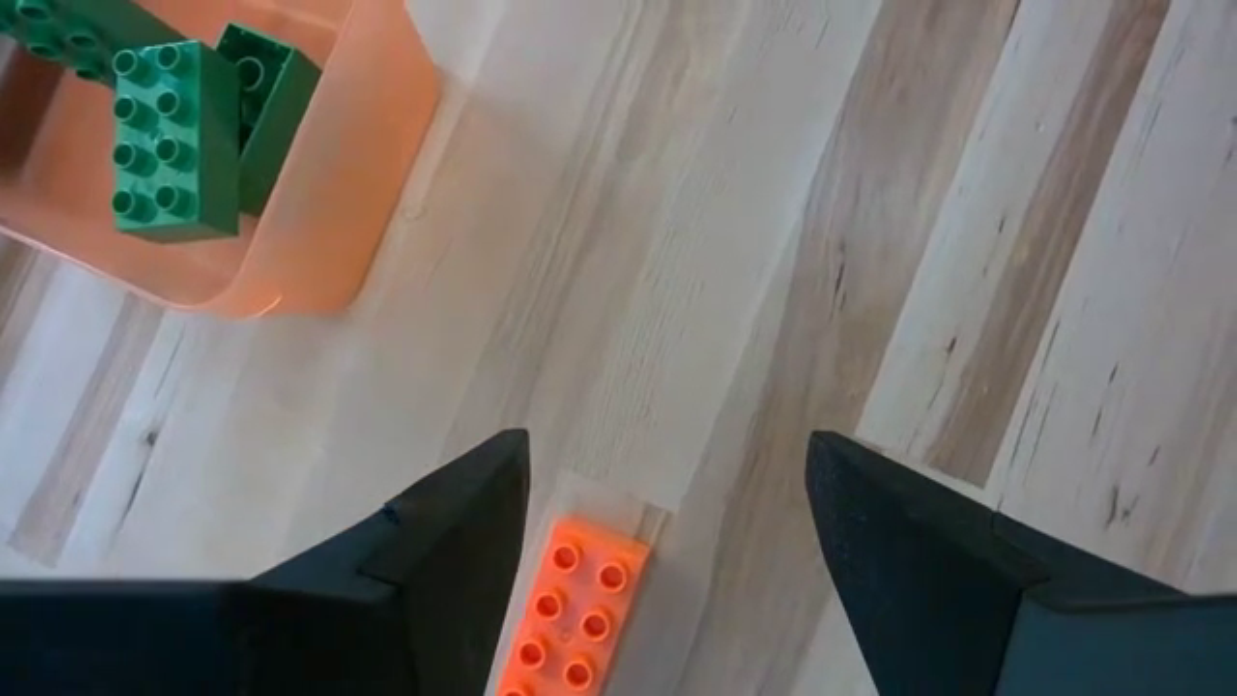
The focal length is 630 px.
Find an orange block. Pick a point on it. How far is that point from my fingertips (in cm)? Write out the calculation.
Where the fingertips would meet: pixel (681, 463), depth ~ 11.0 cm
Orange block: pixel (571, 617), depth ~ 20.1 cm
Ahead = object depth - fingertip depth = 20.1 - 11.0 = 9.1 cm
Right of the fingertips ~ -2.7 cm
Down from the fingertips ~ 6.6 cm
Total distance = sqrt(ahead**2 + right**2 + down**2) = sqrt(9.1**2 + (-2.7)**2 + 6.6**2) = 11.6 cm
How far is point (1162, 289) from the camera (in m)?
0.197
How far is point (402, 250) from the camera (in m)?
0.235
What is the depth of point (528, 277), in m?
0.227
